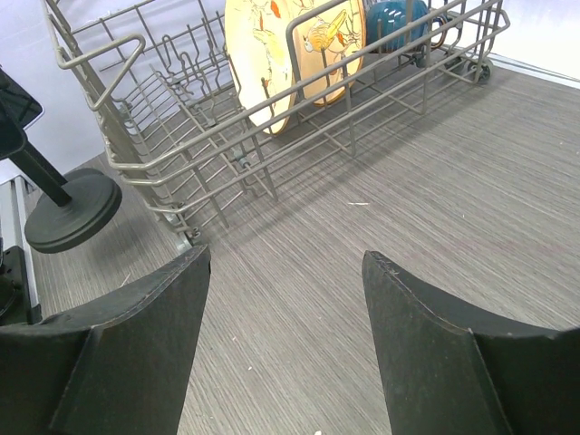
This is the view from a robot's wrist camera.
Depth reading at the point at (286, 102)?
Answer:
Roughly 41.1 cm.
How far away from the viewer does the point at (410, 250) sit?
Answer:
Roughly 35.9 cm.
How far does the camera sit from the point at (313, 256)?
Answer:
Roughly 38.3 cm.
how far away is the point at (350, 337) from the camera in this shot
Answer:
Roughly 31.6 cm.
